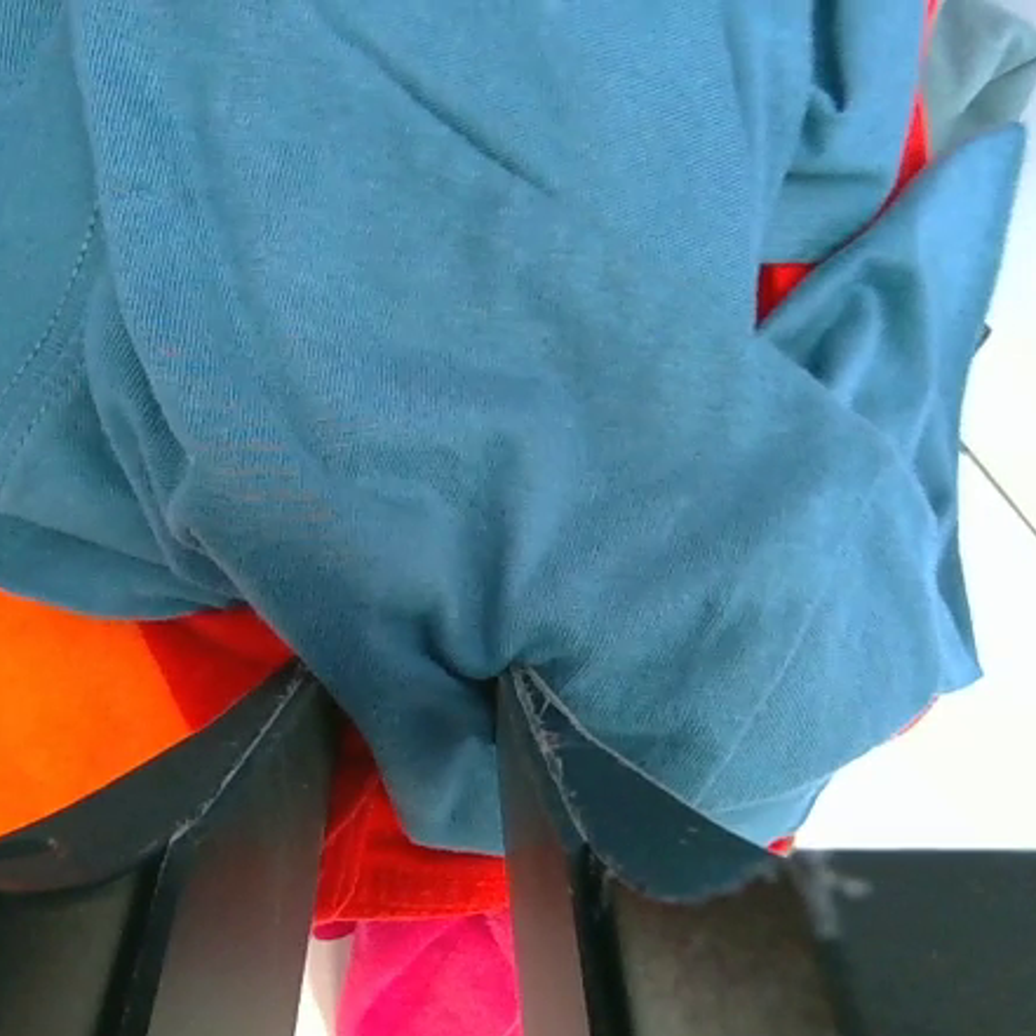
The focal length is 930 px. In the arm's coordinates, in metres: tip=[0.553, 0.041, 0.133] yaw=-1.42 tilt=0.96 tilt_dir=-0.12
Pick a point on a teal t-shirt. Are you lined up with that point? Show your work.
Teal t-shirt: at (449, 353)
Spot straight below the gripper: (412, 680)
Offset right in the picture ≈ -0.002 m
Offset up in the picture ≈ 0.048 m
Picture right, in the arm's axes = (cos(yaw), sin(yaw)) = (cos(-1.42), sin(-1.42)) = (0.150, -0.989)
Picture up, in the arm's axes = (-sin(yaw), cos(yaw)) = (0.989, 0.150)
Move = offset right × picture right + offset up × picture up = -0.002 × (0.150, -0.989) + 0.048 × (0.989, 0.150) = (0.047, 0.009) m
Target = tip + move = (0.553, 0.041) + (0.047, 0.009) = (0.600, 0.050) m
Length of the move = √(0.047² + 0.009²) = 0.048 m
Lined up (within 0.02 m)? 0.048 ≥ 0.02, so no
